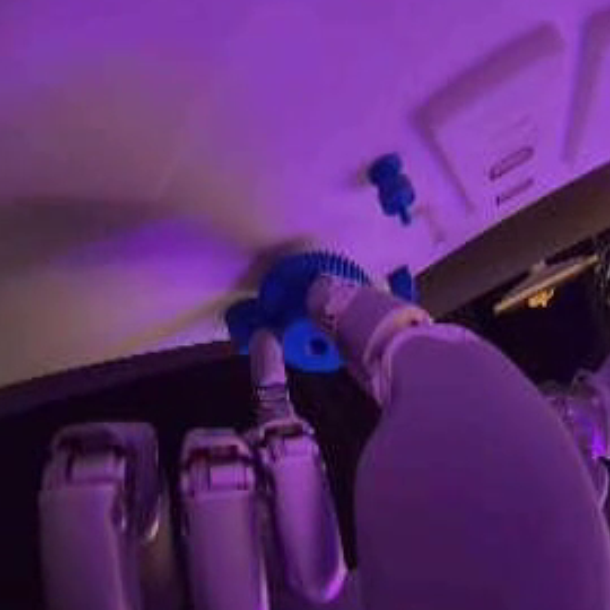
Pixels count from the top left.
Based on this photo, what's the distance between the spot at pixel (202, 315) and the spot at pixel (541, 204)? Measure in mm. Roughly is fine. Estimated: 261 millimetres.
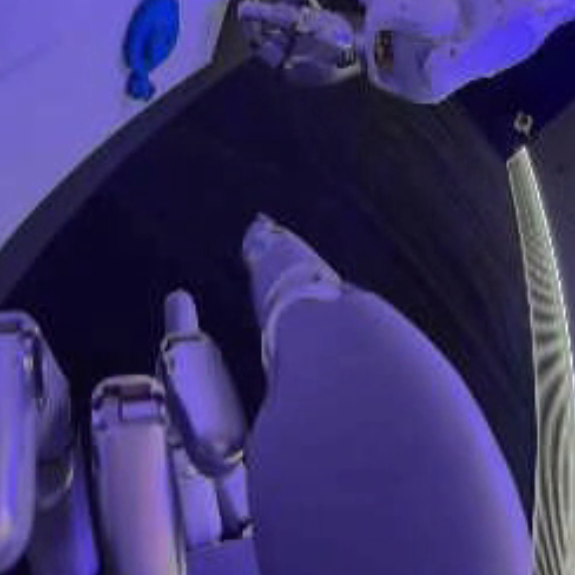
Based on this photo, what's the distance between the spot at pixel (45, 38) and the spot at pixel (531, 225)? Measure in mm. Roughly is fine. Estimated: 2441 millimetres.
